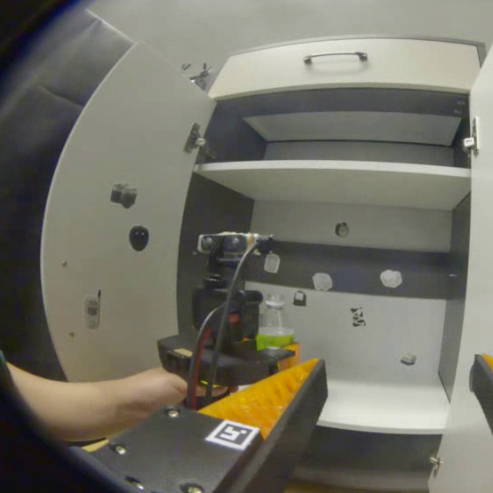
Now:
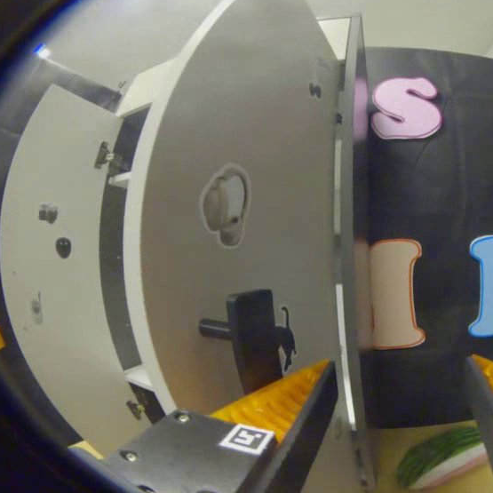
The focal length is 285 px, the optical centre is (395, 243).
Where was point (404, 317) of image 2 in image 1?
hidden
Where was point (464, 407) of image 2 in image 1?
out of view
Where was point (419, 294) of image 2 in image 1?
hidden
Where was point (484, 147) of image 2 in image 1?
out of view
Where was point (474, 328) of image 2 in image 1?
out of view
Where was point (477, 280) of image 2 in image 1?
out of view
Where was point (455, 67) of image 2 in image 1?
out of view
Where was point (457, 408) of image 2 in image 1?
out of view
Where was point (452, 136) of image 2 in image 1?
out of view
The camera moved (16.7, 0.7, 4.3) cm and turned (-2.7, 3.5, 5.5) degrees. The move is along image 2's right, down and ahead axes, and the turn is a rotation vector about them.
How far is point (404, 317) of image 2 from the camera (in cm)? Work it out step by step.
Match in image 1: hidden, so can't triangulate
Depth: about 70.3 cm
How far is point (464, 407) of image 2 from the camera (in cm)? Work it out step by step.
Match in image 1: out of view, so can't triangulate
Depth: about 72.9 cm
